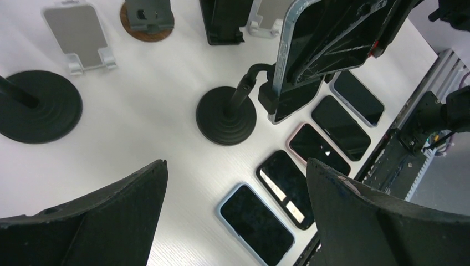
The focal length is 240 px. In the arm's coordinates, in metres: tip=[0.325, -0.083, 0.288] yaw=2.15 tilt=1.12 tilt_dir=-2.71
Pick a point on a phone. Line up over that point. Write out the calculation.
Phone: at (249, 219)
Spot straight below the gripper: (191, 179)
Gap right in the picture ≈ 0.100 m
Gap up in the picture ≈ -0.069 m
Picture right, in the arm's axes = (cos(yaw), sin(yaw)) = (cos(2.15), sin(2.15)) = (-0.547, 0.837)
Picture up, in the arm's axes = (-sin(yaw), cos(yaw)) = (-0.837, -0.547)
Move = gap right × picture right + gap up × picture up = 0.100 × (-0.547, 0.837) + (-0.069) × (-0.837, -0.547) = (0.003, 0.121) m
Target = tip + move = (0.325, -0.083) + (0.003, 0.121) = (0.328, 0.038) m
Length of the move = √(0.003² + 0.121²) = 0.121 m
Lined up before moving (within 0.02 m)? 0.121 ≥ 0.02, so no
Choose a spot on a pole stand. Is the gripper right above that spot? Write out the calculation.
Pole stand: at (36, 124)
Spot straight below the gripper: (191, 179)
Gap right in the picture ≈ -0.224 m
Gap up in the picture ≈ 0.075 m
Picture right, in the arm's axes = (cos(yaw), sin(yaw)) = (cos(2.15), sin(2.15)) = (-0.547, 0.837)
Picture up, in the arm's axes = (-sin(yaw), cos(yaw)) = (-0.837, -0.547)
Move = gap right × picture right + gap up × picture up = -0.224 × (-0.547, 0.837) + 0.075 × (-0.837, -0.547) = (0.060, -0.229) m
Target = tip + move = (0.325, -0.083) + (0.060, -0.229) = (0.385, -0.312) m
Length of the move = √(0.060² + (-0.229)²) = 0.237 m
Lined up (within 0.02 m)? 0.237 ≥ 0.02, so no
